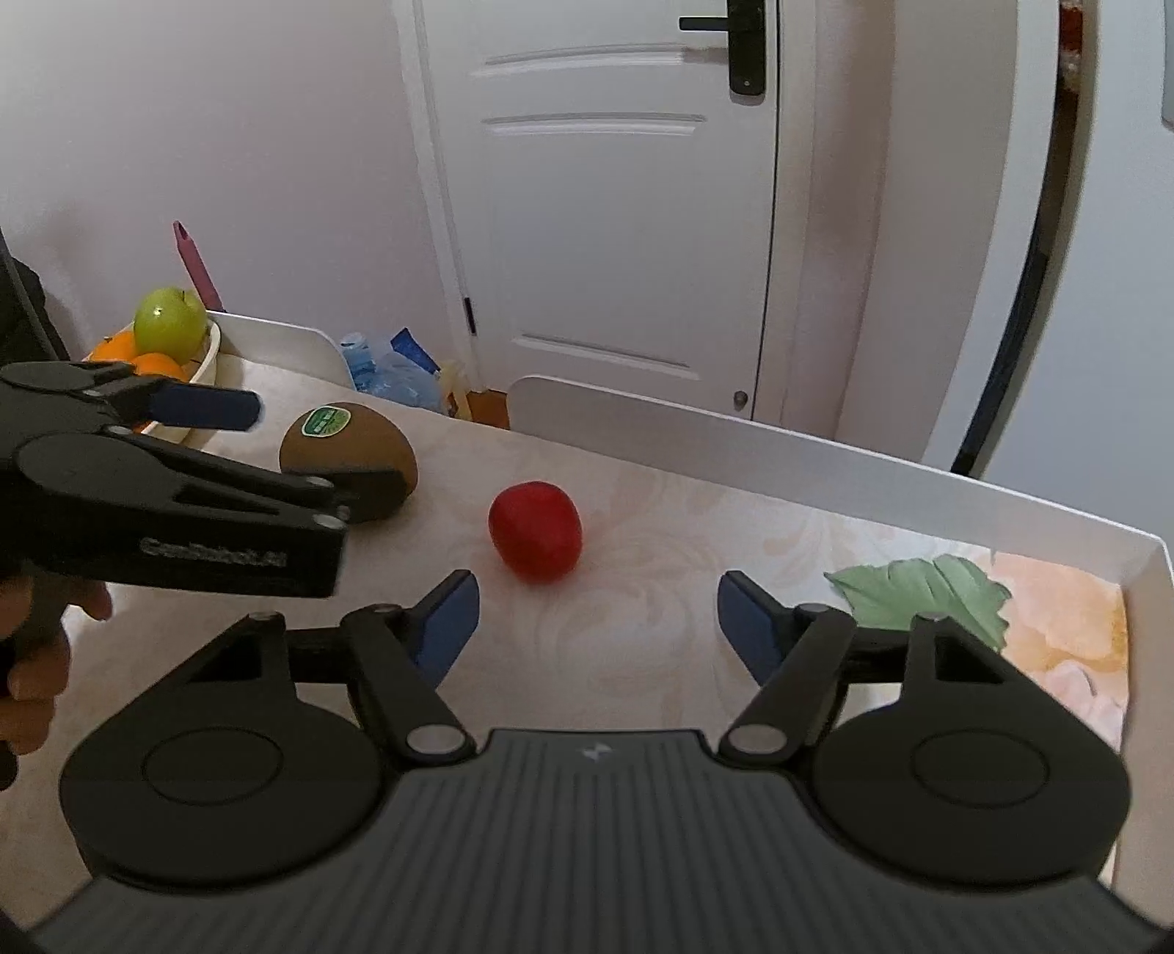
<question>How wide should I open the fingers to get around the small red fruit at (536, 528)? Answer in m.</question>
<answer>about 0.028 m</answer>
